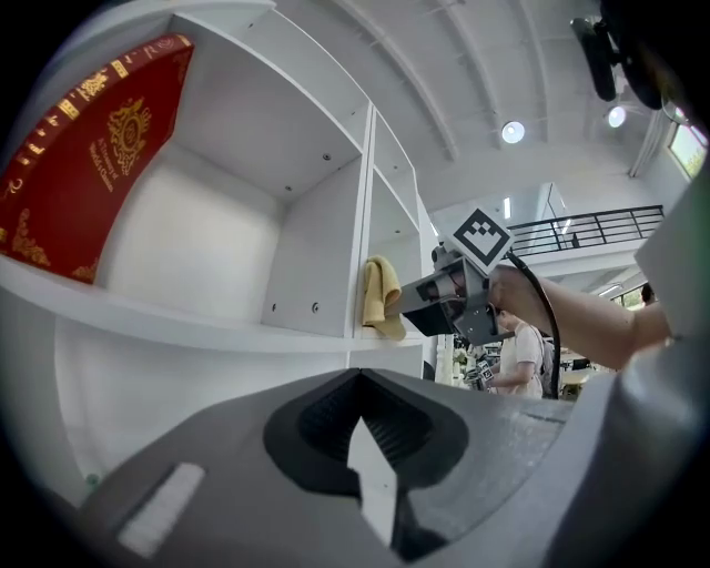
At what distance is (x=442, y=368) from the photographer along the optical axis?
3.696ft

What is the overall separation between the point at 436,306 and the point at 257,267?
34.4 centimetres

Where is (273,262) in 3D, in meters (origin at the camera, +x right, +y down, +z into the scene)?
(-0.183, -0.055, 0.351)

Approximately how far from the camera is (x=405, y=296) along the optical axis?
0.636 feet

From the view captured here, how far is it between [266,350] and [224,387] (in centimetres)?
29.9

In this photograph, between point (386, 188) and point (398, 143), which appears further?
point (398, 143)

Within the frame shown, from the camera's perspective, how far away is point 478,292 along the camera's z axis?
0.152 m

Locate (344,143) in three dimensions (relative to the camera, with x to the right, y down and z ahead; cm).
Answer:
(-1.8, -24.2, 23.2)

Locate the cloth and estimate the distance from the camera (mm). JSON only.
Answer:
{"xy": [383, 295], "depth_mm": 182}

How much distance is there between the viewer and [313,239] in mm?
269

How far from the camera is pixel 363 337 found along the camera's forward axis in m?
0.207

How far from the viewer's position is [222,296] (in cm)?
27.0

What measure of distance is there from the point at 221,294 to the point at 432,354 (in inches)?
50.93

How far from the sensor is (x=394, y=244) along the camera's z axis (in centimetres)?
51.0

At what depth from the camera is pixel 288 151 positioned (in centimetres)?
24.4

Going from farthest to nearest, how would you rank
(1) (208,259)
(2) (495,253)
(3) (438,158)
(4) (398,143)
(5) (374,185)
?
1. (3) (438,158)
2. (4) (398,143)
3. (5) (374,185)
4. (1) (208,259)
5. (2) (495,253)

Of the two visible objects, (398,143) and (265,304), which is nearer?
(265,304)

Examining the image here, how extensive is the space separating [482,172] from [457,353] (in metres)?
3.777
